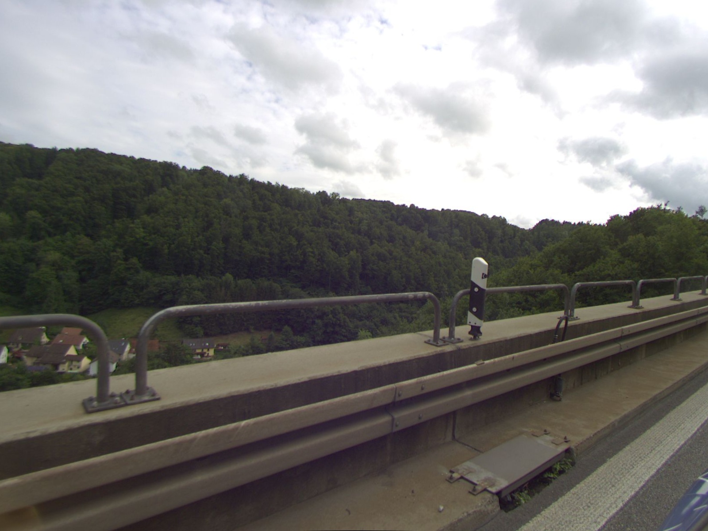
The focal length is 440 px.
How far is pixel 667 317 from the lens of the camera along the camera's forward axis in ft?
21.0

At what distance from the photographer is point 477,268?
12.0 ft

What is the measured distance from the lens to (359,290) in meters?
2.80

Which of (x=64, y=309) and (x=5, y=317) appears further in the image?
(x=64, y=309)

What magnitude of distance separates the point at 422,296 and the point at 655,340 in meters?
5.30

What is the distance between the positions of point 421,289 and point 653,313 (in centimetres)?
530

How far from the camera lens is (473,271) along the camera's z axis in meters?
3.67

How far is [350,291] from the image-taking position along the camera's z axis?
9.00ft

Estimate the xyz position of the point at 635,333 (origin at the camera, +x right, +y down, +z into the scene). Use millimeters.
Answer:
(3738, 866, 5782)

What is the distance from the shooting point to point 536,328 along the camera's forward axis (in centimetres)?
7968

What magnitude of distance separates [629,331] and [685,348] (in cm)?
259

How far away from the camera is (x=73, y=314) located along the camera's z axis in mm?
1840

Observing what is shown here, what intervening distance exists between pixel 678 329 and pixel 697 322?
1.29 metres

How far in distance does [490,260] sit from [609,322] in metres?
2.73

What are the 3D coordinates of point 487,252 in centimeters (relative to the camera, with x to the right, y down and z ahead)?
(111, -11, 362)

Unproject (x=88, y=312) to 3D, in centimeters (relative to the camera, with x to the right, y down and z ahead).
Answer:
(-111, 19, 187)

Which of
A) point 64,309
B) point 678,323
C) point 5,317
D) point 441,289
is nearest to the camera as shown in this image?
point 5,317

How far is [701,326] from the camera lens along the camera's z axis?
8.59 metres

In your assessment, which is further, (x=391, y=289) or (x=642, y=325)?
(x=642, y=325)

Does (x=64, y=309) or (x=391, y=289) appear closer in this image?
(x=64, y=309)

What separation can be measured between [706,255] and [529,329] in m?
34.6

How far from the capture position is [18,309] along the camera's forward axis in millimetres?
1740

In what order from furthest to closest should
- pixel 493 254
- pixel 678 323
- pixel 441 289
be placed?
pixel 678 323, pixel 493 254, pixel 441 289
